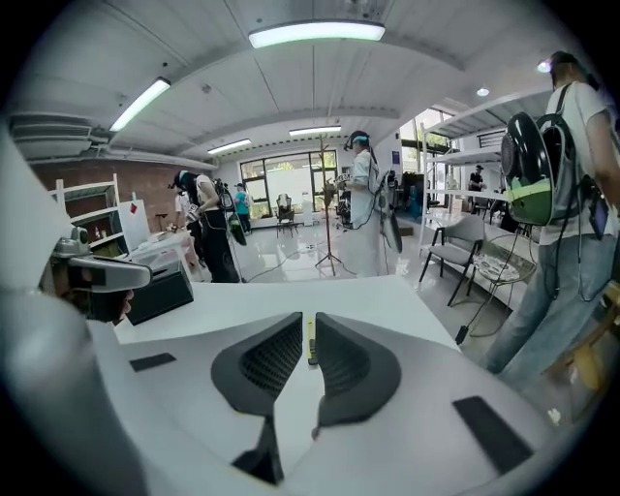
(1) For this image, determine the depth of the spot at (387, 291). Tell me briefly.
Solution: Close to 0.33 m.
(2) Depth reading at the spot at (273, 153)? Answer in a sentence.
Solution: That's 3.98 m.
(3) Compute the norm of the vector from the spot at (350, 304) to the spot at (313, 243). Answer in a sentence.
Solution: My estimate is 2.73 m.
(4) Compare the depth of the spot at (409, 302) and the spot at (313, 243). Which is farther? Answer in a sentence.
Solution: The more distant is the spot at (313, 243).
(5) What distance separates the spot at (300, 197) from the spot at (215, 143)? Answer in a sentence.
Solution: My estimate is 2.90 m.
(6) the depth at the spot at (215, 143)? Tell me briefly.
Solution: About 3.03 m.
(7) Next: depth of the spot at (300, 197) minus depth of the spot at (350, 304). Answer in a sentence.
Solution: The spot at (300, 197) is farther by 4.10 m.
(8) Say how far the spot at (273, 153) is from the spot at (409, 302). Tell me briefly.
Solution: Estimated: 4.95 m.
